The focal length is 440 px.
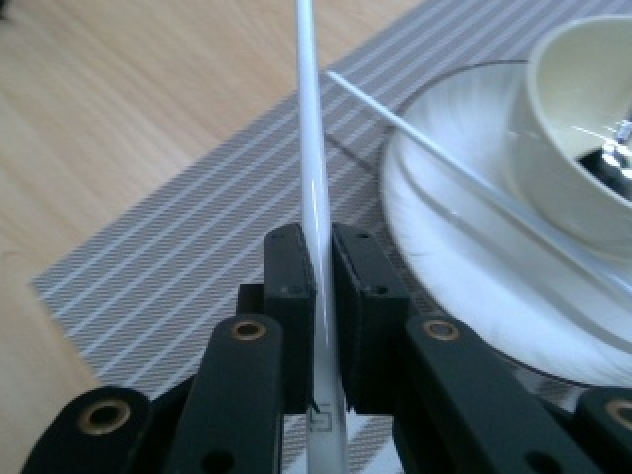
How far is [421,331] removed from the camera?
0.072m

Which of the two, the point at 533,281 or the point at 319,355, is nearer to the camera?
the point at 319,355

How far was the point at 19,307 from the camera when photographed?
0.672 feet

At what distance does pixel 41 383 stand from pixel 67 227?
0.269 feet

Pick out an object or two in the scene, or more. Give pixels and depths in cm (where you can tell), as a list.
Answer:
- striped placemat (185, 245): 22.8 cm
- white plate (457, 305): 21.4 cm
- cream bowl (585, 107): 24.1 cm
- thin white chopstick (309, 147)

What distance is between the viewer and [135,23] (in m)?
0.299

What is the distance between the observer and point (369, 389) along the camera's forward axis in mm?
80

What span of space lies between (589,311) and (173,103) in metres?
0.259

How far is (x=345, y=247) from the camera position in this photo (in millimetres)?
95

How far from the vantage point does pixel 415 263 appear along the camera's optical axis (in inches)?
8.52

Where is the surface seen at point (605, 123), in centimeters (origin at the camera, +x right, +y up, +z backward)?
(15.0, 6.0, -24.0)

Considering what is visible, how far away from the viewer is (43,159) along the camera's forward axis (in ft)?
0.800

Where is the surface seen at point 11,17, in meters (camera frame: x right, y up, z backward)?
(-0.220, 0.159, -0.292)

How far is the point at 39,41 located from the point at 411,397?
339 mm

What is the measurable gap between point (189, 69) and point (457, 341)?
0.271m

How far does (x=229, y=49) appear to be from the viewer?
294 millimetres

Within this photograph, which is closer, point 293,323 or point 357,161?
point 293,323
